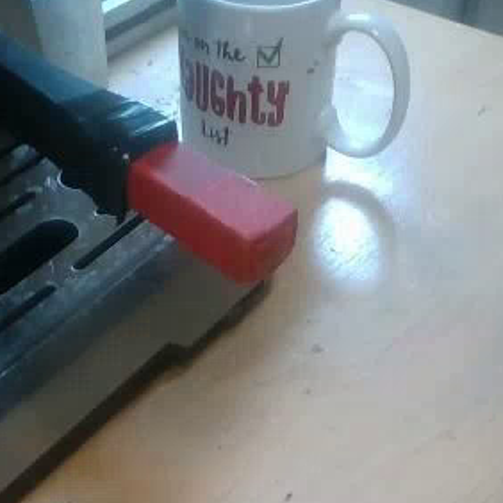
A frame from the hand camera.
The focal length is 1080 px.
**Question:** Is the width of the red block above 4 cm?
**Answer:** no

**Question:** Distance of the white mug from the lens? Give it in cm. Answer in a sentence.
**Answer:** It's about 51.7 cm away.

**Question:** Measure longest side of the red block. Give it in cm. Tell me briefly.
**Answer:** Best guess, 5.2 cm.

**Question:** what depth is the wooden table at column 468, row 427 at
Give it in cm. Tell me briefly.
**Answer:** Close to 44.0 cm.

